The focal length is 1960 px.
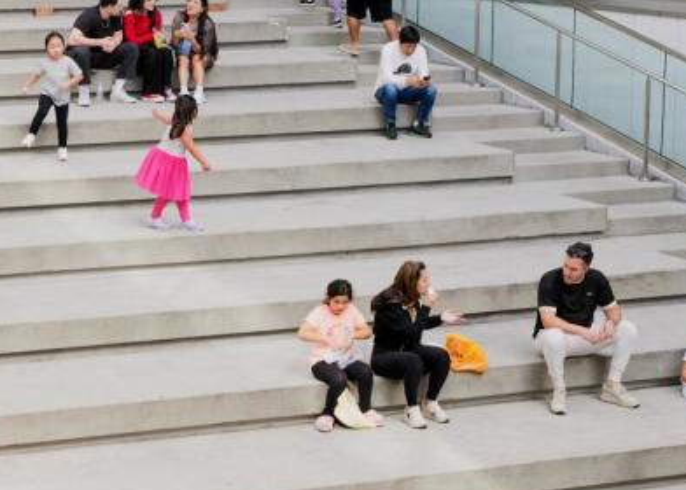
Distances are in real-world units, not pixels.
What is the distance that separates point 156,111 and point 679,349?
5.14 m

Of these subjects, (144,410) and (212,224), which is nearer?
(144,410)

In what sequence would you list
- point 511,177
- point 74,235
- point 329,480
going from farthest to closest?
point 511,177 → point 74,235 → point 329,480

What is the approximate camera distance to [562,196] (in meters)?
15.9

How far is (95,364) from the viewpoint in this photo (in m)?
12.3

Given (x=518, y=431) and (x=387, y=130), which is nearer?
(x=518, y=431)

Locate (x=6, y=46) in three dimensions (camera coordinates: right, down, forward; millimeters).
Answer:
(-2959, -1745, 17173)

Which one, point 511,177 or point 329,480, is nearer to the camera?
point 329,480

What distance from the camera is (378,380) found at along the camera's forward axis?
482 inches

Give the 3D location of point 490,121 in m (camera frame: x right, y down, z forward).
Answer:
(1.31, -1.10, 17.53)

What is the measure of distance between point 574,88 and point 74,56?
4.54 meters

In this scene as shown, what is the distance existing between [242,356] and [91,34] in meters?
5.06

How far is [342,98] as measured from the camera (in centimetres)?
1734

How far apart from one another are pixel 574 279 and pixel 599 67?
5.27 metres

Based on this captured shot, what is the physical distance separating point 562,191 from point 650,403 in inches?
144

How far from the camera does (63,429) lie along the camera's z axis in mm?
11359

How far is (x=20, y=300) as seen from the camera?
42.3ft

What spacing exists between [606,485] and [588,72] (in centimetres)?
652

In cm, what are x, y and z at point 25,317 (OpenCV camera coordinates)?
(-203, 46, 1244)

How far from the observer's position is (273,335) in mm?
13130

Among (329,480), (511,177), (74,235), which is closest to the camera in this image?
(329,480)

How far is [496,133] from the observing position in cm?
1738

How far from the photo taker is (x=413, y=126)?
1696 centimetres
